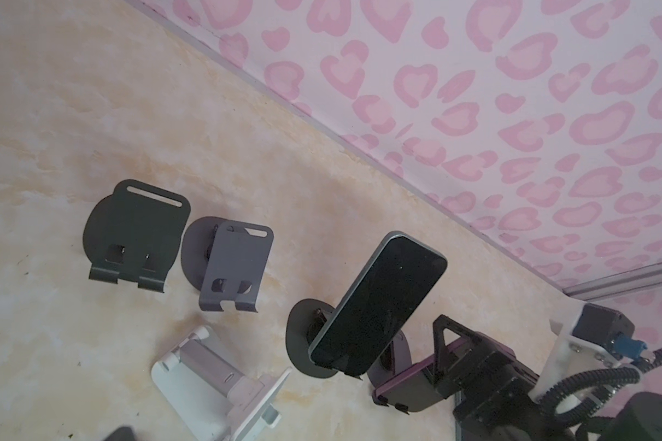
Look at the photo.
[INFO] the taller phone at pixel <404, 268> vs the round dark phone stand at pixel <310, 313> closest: taller phone
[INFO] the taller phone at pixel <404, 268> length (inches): 6
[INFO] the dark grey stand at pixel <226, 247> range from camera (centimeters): 34
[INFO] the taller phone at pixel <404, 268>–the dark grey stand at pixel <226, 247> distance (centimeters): 16
